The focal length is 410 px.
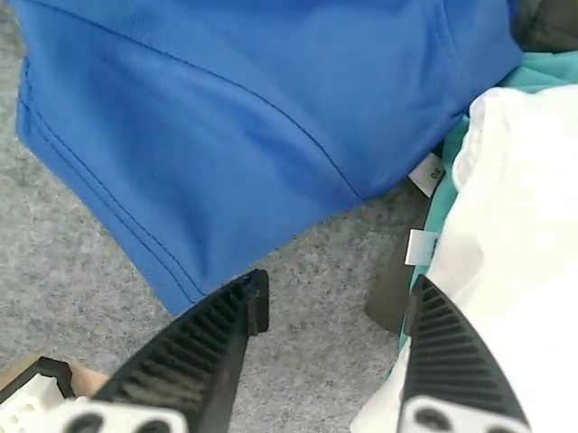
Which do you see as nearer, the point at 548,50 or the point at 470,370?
the point at 470,370

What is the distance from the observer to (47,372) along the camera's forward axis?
20.4cm

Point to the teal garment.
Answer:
(449, 153)

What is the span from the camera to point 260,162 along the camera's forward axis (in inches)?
6.70

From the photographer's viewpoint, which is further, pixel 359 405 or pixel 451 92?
pixel 359 405

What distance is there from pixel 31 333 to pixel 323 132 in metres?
0.172

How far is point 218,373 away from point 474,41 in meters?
0.138

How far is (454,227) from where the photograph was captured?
126mm

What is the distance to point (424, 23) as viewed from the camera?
0.147 meters

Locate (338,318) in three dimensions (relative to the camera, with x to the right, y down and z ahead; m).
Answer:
(0.020, 0.050, 0.200)

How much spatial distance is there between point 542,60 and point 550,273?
0.265ft

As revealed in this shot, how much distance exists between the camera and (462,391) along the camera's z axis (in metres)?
0.082

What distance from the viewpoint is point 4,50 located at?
156 mm

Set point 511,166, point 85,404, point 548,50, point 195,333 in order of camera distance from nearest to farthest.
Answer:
1. point 85,404
2. point 195,333
3. point 511,166
4. point 548,50

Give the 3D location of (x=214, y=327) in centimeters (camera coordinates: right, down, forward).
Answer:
(-2.1, 2.8, 10.2)

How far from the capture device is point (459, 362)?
0.090 m

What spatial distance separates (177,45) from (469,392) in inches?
5.82

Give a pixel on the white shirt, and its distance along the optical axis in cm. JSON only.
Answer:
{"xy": [524, 207], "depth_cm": 11.6}

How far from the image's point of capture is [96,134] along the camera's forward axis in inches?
6.45
